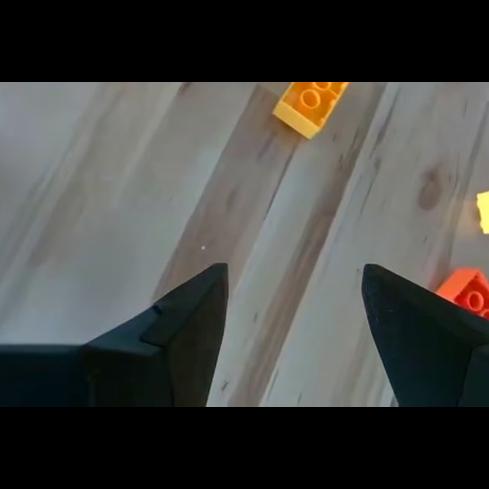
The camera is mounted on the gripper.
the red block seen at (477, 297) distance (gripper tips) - 18.5 centimeters
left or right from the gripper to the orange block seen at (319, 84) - right
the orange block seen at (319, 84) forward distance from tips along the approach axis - 14.9 centimeters
